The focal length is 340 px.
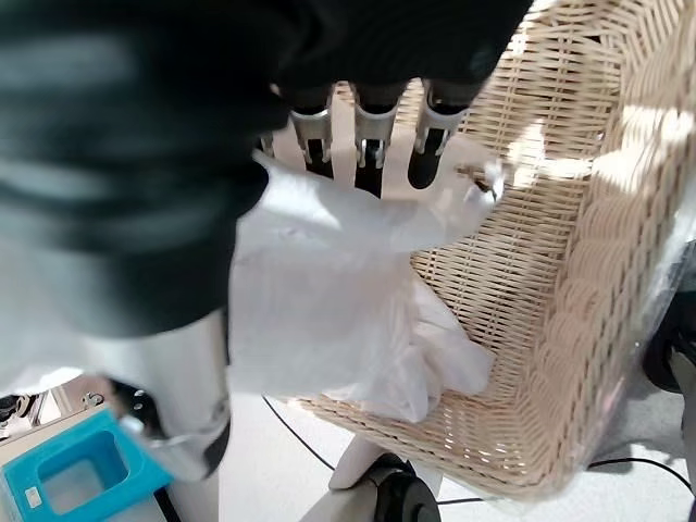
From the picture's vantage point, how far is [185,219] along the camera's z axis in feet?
0.213

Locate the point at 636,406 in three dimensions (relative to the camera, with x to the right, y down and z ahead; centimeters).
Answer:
(35.8, 15.2, 40.5)

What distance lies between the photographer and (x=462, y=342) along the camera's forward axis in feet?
1.037

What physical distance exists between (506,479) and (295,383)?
6.96 inches

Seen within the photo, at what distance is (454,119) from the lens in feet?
0.440

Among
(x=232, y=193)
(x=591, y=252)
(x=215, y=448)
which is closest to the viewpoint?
(x=232, y=193)

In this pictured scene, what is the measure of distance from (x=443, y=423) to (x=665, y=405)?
0.307 metres

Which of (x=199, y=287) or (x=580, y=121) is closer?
(x=199, y=287)

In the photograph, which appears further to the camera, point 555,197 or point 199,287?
point 555,197

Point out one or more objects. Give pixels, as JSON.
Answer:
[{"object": "wicker weave", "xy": [544, 325]}]

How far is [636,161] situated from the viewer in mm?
208

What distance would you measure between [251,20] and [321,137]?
0.334 feet

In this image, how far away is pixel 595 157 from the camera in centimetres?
26.2

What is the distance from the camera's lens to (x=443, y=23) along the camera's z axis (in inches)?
2.75

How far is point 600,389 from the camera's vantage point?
0.209 metres

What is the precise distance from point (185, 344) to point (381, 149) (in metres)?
0.132

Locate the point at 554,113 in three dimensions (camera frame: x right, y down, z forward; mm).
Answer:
(169, -125, 263)

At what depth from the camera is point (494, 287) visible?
0.312 metres
